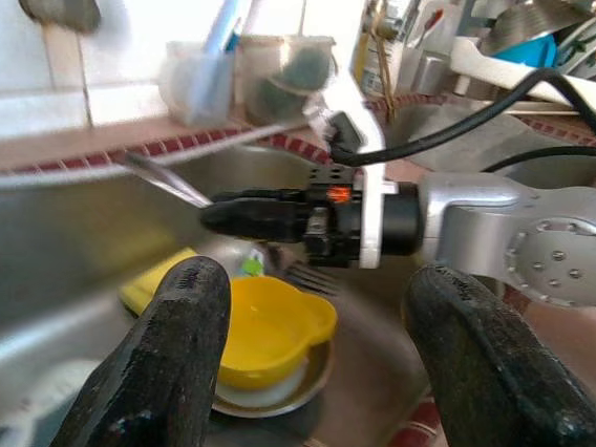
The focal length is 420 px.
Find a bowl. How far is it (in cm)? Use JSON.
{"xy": [278, 320], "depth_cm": 38.5}
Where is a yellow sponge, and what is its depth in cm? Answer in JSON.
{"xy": [139, 291], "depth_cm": 42.4}
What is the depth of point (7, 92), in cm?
36.0
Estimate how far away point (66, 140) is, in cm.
38.8
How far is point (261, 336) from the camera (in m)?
0.37
